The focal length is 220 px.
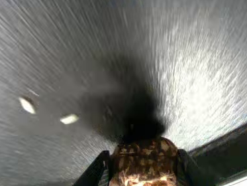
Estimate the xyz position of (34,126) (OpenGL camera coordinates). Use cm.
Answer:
(-3.7, -1.4, -9.5)

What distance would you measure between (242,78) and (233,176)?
0.207ft

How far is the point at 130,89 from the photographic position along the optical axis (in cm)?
8.3

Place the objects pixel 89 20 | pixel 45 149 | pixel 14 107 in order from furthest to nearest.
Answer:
1. pixel 45 149
2. pixel 14 107
3. pixel 89 20

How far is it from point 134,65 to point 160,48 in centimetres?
1.0

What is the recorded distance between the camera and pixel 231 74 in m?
0.08

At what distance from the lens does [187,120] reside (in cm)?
10.1

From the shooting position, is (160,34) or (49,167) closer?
(160,34)

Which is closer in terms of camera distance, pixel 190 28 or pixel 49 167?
pixel 190 28

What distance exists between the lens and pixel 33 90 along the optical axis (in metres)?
0.08

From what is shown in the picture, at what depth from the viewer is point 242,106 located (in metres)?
0.10

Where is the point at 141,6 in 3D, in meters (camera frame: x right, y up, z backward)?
(0.005, 0.024, -0.059)

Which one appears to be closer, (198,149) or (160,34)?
(160,34)

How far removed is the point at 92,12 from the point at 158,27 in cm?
2.0

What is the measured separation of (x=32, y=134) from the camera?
9.9 centimetres

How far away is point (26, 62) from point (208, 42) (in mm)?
60

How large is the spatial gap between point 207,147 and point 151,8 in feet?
0.30

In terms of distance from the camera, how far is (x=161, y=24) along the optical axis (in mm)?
64

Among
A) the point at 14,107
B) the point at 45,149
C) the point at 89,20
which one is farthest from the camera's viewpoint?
the point at 45,149

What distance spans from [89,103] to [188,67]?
0.133 ft

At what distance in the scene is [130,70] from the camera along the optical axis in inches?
3.00

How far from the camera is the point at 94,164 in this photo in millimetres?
80

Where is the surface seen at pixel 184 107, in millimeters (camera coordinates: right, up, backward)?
(27, -6, -94)
